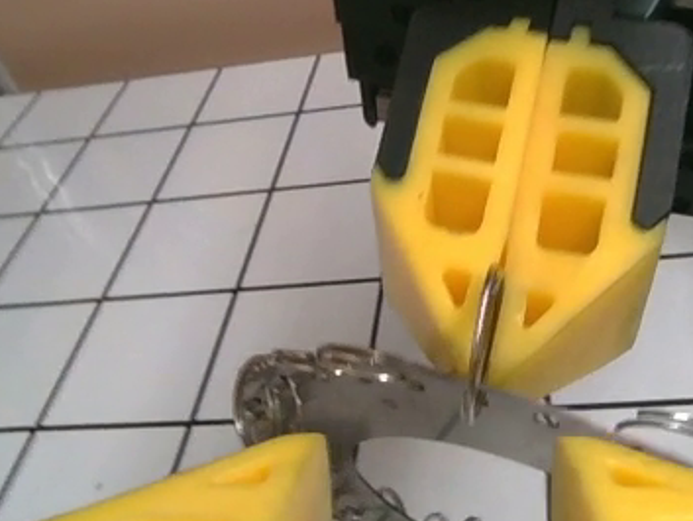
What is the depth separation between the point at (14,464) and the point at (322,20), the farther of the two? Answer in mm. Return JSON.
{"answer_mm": 307}
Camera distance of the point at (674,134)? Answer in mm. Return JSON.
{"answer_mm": 124}
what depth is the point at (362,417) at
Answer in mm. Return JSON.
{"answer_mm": 131}
